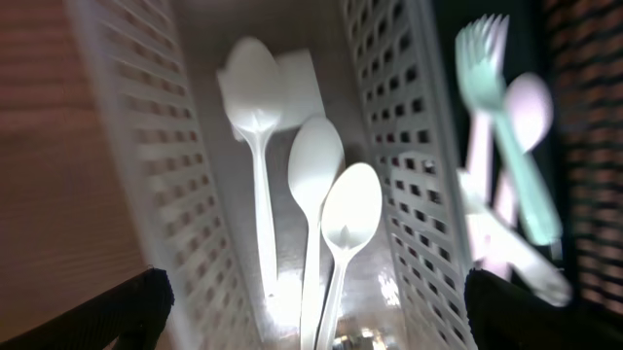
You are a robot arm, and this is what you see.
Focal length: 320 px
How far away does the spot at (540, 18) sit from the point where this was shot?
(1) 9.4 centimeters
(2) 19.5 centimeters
2

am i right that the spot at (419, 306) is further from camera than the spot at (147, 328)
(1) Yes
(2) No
1

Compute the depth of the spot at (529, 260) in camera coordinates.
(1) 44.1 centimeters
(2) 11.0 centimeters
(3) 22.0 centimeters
3

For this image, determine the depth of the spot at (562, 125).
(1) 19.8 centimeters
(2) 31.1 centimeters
1

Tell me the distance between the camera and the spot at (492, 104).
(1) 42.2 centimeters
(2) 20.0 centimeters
2

